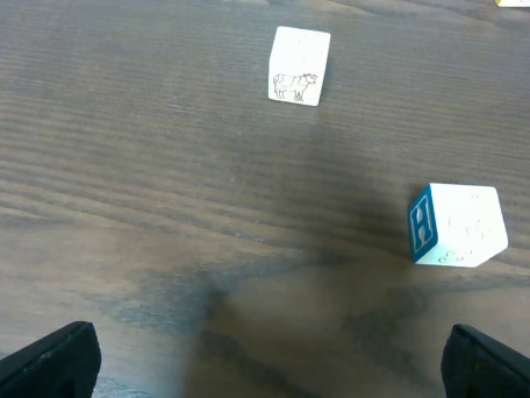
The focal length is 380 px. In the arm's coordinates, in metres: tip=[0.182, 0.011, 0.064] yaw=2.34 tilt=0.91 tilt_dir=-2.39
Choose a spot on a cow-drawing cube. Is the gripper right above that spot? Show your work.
Cow-drawing cube: at (300, 66)
Where the gripper would land: (260, 365)
Error right in the image ~ 0.019 m
Error up in the image ~ 0.146 m
Image right, in the arm's axes = (cos(yaw), sin(yaw)) = (cos(2.34), sin(2.34)) = (-0.696, 0.718)
Image up, in the arm's axes = (-sin(yaw), cos(yaw)) = (-0.718, -0.696)
Move = error right * image right + error up * image up = 0.019 * (-0.696, 0.718) + 0.146 * (-0.718, -0.696) = (-0.118, -0.088) m
Goal = tip + move = (0.182, 0.011) + (-0.118, -0.088) = (0.064, -0.077) m
Length of the move = sqrt((-0.118)**2 + (-0.088)**2) = 0.147 m
Lined up (within 0.02 m)? 0.147 >= 0.02, so no
